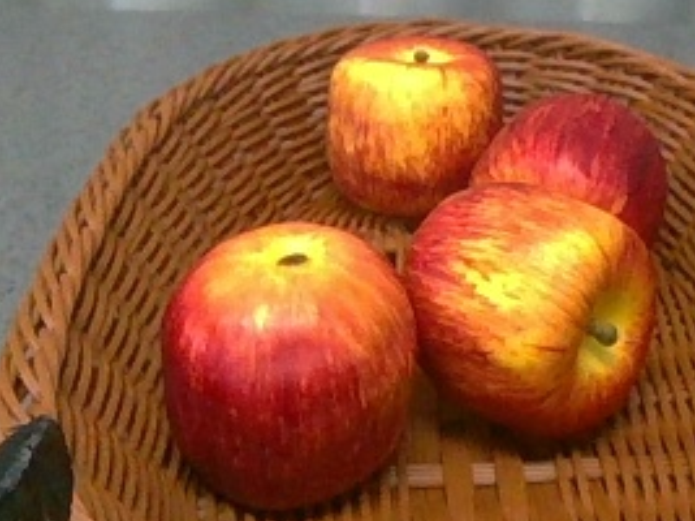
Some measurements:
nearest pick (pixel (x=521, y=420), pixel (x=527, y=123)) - pixel (x=521, y=420)
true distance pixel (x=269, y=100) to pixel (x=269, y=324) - 18.3 centimeters
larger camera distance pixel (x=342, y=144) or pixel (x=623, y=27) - pixel (x=623, y=27)
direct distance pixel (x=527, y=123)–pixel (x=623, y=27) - 34.3 centimeters
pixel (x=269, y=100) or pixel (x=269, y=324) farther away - pixel (x=269, y=100)
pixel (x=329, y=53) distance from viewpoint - 42.9 centimeters
